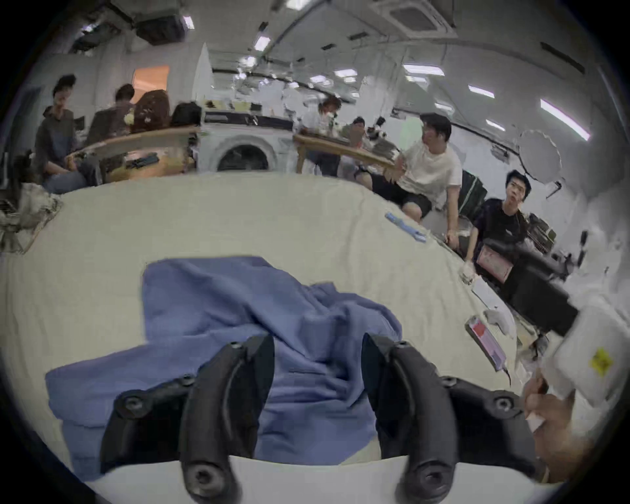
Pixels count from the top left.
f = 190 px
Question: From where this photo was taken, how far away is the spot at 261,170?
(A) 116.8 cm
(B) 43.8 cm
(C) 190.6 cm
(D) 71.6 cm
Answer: A

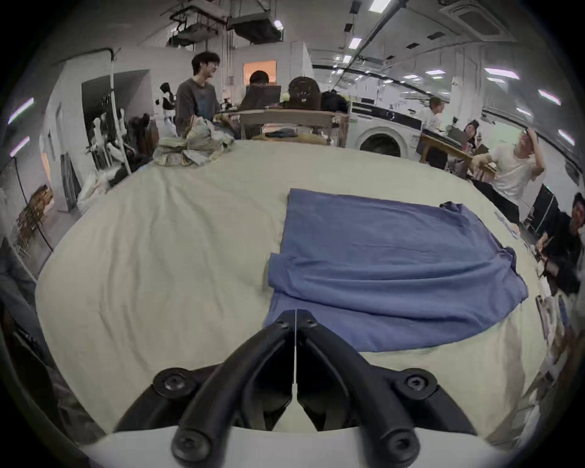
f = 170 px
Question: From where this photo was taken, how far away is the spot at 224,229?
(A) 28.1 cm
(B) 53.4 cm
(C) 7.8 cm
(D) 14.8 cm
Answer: A

